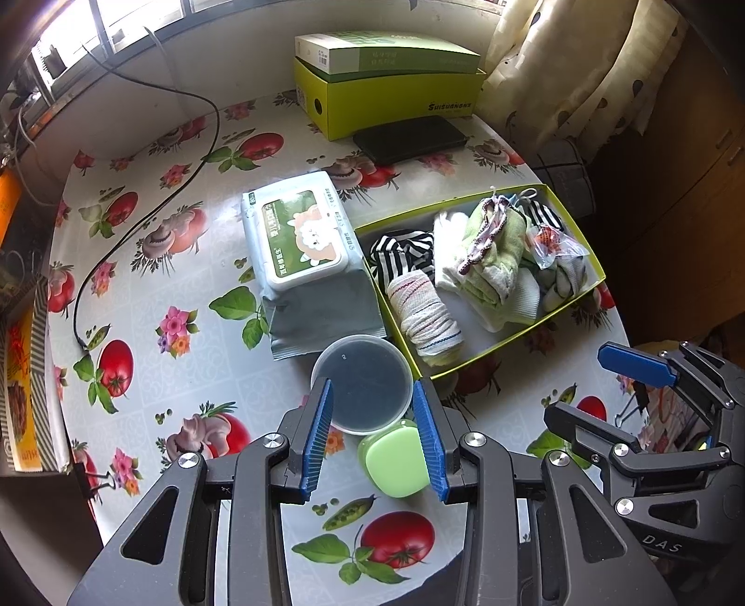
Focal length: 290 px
From the image, estimate how long the rolled white cloth really is. Roughly is fine.
=> 8 cm.
Hey, how wide's the rolled white cloth? Roughly is fine.
=> That'd be about 4 cm.
Please tell me the depth of the rolled white cloth as seen from the camera. Roughly is fine.
=> About 22 cm from the camera.
How far is the folded green towel from me, looking through this camera? Roughly is fine.
=> Roughly 22 cm from the viewpoint.
What depth does the camera see the lime shoebox at? Roughly is fine.
=> Roughly 33 cm.
Hey, which is nearer the camera, the black flat case at pixel (410,138) or the green case at pixel (396,459)?
=> The green case is nearer.
